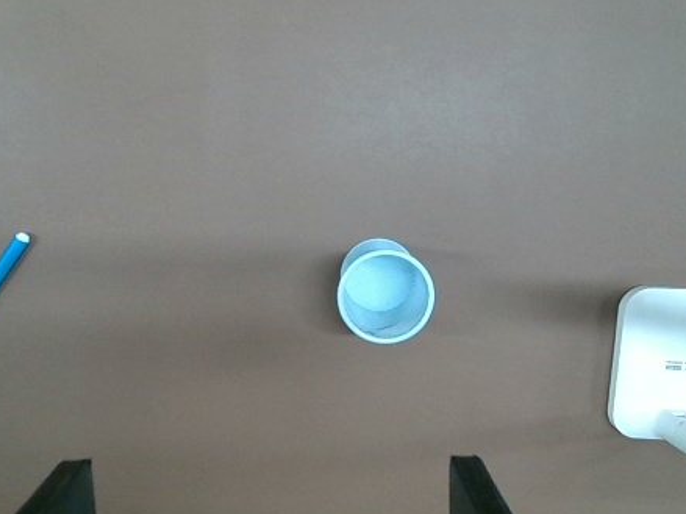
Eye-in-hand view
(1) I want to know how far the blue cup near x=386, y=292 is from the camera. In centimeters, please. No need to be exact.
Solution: 65 cm.
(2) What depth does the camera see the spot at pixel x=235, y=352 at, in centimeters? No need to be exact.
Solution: 67 cm.
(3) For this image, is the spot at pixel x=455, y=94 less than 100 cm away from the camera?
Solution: Yes.
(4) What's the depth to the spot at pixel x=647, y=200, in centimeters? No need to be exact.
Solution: 65 cm.
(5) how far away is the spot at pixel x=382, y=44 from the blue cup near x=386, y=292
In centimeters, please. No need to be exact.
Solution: 26 cm.
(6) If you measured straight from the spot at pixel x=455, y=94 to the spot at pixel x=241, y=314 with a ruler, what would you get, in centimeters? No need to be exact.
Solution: 33 cm.
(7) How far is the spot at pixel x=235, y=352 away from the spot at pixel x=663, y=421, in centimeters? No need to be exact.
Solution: 47 cm.
